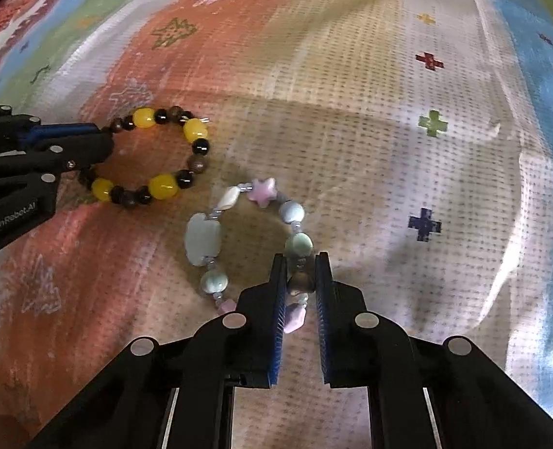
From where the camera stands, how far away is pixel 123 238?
5.53 inches

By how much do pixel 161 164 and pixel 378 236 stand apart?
11.7cm

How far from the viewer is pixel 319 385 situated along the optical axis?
110 mm

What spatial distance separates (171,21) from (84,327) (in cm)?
23.4

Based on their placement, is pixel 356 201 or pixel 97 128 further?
pixel 97 128

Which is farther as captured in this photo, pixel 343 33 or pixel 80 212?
pixel 343 33

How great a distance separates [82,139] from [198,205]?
81 mm

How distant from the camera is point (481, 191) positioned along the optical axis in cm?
12.4

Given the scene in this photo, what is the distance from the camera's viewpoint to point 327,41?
16.8 cm

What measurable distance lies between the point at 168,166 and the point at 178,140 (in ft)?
0.06

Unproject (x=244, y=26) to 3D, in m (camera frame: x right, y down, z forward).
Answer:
(-0.027, -0.143, 0.183)

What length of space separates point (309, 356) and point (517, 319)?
10.2 cm

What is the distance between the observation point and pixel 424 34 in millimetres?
166

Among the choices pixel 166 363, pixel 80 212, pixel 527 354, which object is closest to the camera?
pixel 166 363

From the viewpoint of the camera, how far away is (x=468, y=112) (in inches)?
5.47

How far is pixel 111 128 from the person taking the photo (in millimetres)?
160

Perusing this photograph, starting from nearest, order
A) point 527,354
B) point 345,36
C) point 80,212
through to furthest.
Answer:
point 527,354
point 80,212
point 345,36

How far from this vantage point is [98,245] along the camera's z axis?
0.461 ft

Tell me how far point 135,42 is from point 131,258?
179 millimetres

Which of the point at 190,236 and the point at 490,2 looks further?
the point at 490,2

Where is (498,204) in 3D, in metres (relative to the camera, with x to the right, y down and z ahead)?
(0.112, -0.008, 0.121)

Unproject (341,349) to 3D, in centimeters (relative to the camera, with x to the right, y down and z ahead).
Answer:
(1.7, 3.4, 7.4)

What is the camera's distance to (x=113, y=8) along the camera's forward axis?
0.729ft
